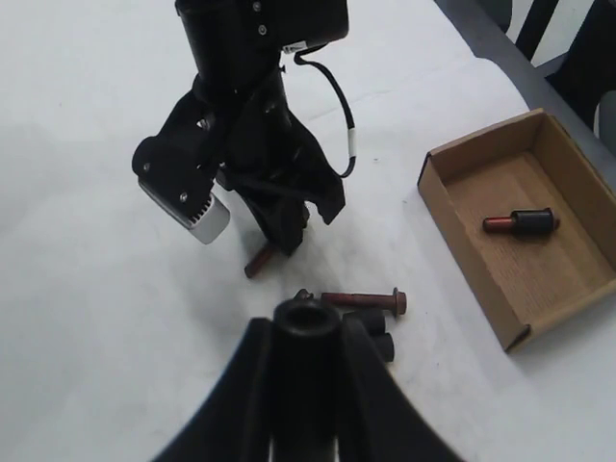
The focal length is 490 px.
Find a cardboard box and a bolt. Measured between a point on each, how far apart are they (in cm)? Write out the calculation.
Cardboard box: pixel (523, 163), depth ~ 45.3 cm
Bolt: pixel (264, 255), depth ~ 40.6 cm
Gap across the image ~ 24.8 cm
Depth gap = 45.3 - 40.6 = 4.7 cm
Distance = sqrt(gap across the image**2 + depth gap**2) = sqrt(24.8**2 + 4.7**2) = 25.2 cm
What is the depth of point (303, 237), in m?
0.417
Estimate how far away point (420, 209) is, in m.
0.426
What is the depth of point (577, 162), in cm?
41.7
